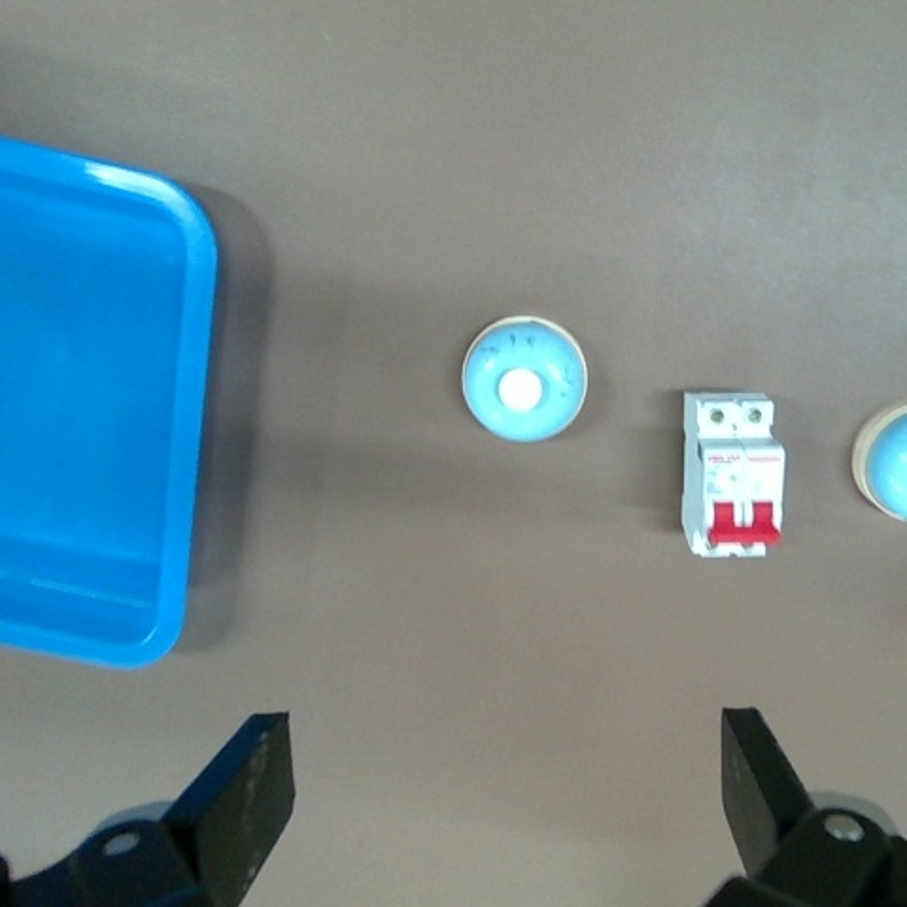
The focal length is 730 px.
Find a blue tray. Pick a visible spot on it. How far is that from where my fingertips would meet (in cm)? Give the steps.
Where the fingertips would meet: at (506, 722), depth ≈ 16.4 cm
Blue tray: at (82, 259), depth ≈ 37.2 cm
Ahead = object depth − fingertip depth = 37.2 − 16.4 = 20.8 cm
Right of the fingertips ≈ -23.2 cm
Down from the fingertips ≈ -16.1 cm
Straight-line distance = √(ahead² + right² + down²) = √(20.8² + (-23.2)² + (-16.1)²) = 35.1 cm
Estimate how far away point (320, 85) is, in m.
0.35
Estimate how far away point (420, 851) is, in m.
0.47
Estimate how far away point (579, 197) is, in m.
0.36
